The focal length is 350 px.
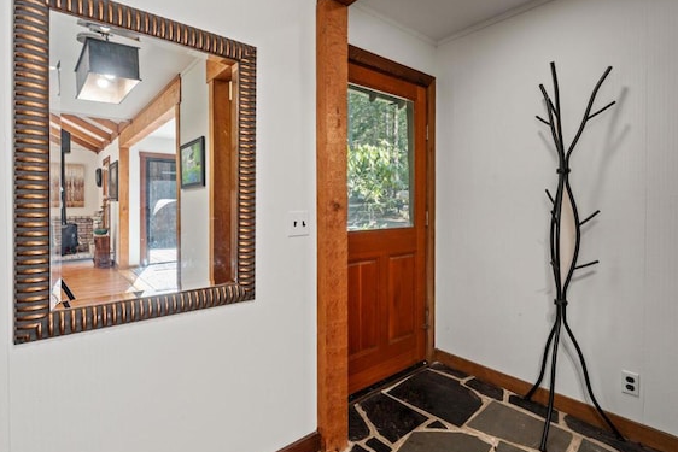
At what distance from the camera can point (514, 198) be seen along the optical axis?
241 centimetres

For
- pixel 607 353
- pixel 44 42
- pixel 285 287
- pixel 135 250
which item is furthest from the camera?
pixel 607 353

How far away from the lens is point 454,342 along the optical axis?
9.06 ft

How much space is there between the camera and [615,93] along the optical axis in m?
1.97

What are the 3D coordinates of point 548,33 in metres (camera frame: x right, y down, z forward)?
(1.30, -1.20, 2.22)

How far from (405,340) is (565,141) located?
1719 mm

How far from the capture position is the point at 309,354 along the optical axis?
1790 mm

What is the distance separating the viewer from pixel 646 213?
74.5 inches

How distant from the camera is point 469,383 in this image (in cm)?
251

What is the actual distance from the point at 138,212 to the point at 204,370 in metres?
0.68

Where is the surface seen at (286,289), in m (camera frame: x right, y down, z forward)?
(-0.25, 0.31, 1.69)

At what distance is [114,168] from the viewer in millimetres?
1277

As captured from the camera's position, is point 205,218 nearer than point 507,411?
Yes

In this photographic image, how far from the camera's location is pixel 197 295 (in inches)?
54.8

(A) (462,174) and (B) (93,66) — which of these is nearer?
(B) (93,66)

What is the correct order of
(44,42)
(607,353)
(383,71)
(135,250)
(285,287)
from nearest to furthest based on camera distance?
(44,42) → (135,250) → (285,287) → (607,353) → (383,71)

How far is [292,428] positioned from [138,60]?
173cm

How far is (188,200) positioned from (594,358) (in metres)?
2.35

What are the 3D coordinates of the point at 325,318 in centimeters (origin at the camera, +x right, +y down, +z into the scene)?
(-7, 47, 178)

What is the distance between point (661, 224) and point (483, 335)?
1.25 m

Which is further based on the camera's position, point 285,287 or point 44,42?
point 285,287

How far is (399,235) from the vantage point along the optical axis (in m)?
2.64

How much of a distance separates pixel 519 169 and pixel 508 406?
152cm
